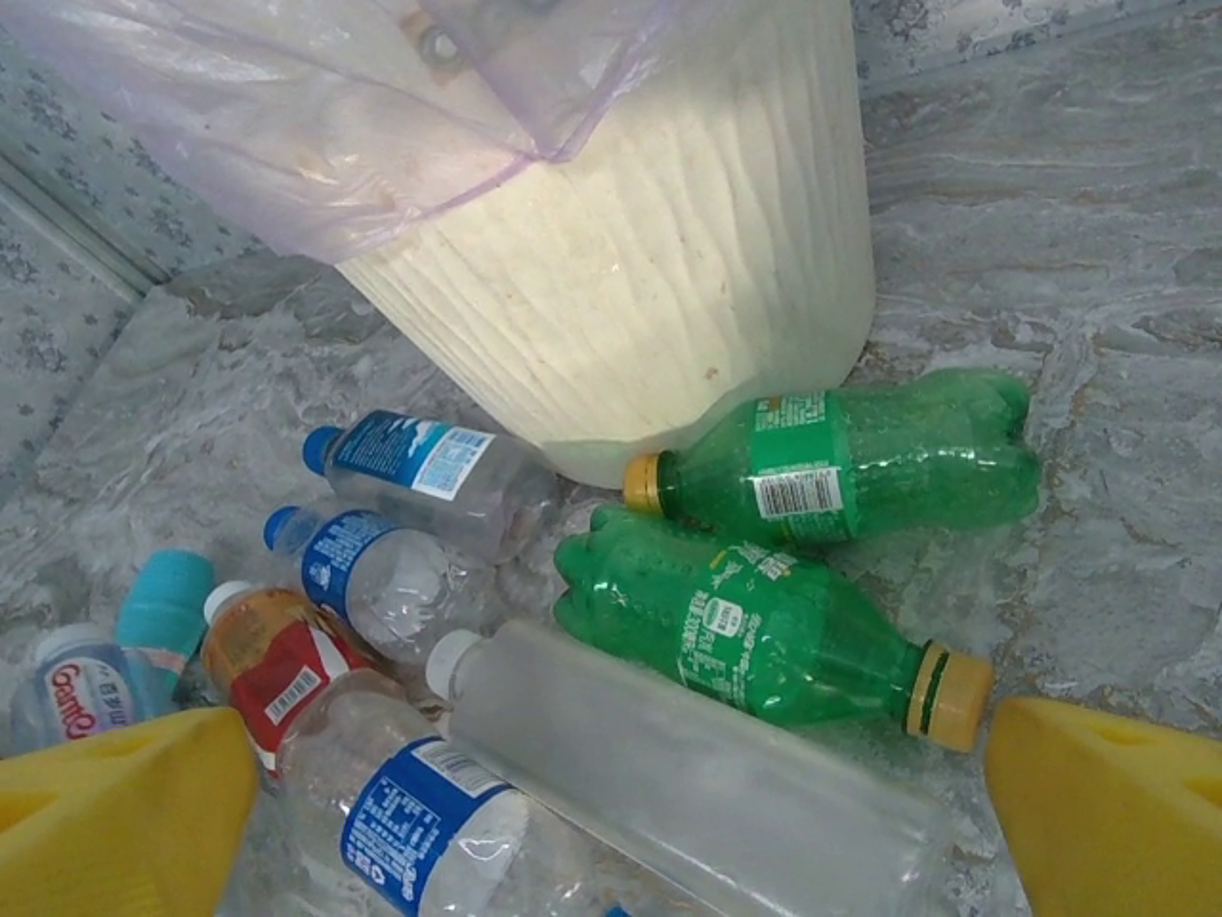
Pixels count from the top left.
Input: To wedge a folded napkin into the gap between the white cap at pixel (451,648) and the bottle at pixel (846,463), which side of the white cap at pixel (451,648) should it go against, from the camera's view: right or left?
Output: Right
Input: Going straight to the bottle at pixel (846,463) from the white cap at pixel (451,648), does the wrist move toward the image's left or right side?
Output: Right
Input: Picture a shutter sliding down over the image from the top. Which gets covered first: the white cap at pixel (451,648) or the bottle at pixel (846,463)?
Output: The bottle
